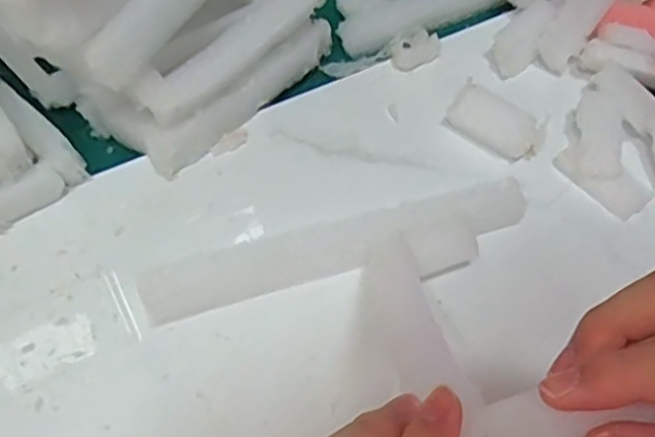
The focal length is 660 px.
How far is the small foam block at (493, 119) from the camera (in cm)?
47.4
